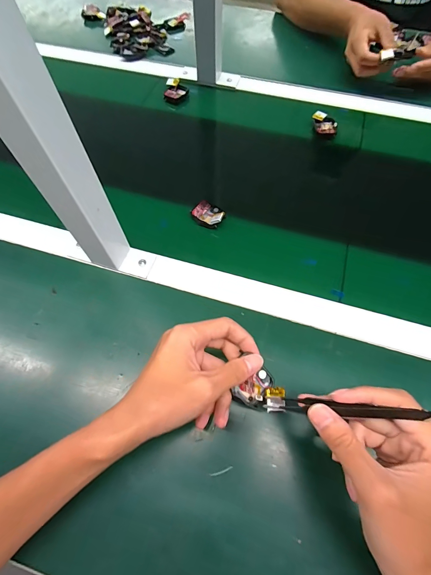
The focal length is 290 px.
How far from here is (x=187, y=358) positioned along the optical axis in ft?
0.83

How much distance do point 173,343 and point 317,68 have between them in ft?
2.55

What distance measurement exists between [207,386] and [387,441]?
0.15m

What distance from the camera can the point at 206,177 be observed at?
0.77 metres

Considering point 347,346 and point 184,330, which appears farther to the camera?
point 347,346

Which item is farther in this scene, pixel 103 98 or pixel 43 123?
pixel 103 98

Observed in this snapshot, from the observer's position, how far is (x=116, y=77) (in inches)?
20.94

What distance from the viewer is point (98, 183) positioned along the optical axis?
0.987 feet

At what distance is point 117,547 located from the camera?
27.4 centimetres

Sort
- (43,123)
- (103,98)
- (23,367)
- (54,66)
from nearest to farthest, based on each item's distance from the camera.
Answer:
1. (43,123)
2. (23,367)
3. (54,66)
4. (103,98)

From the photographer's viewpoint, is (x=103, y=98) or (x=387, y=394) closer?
(x=387, y=394)

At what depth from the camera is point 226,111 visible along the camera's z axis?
0.61 m

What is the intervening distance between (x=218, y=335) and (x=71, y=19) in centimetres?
86.9

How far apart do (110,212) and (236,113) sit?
0.41m

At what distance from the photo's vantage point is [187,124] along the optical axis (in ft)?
2.13

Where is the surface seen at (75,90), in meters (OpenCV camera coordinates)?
(-0.222, -0.312, 0.467)

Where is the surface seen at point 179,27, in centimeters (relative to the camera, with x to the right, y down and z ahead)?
(-8.3, -59.5, 67.6)

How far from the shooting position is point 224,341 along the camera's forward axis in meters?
0.30

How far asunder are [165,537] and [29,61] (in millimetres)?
403

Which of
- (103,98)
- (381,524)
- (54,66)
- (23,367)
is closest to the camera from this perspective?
(381,524)

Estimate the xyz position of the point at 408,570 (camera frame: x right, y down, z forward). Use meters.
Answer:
(0.125, 0.183, 0.191)

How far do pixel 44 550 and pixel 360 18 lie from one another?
2.866 ft

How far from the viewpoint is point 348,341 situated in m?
0.35
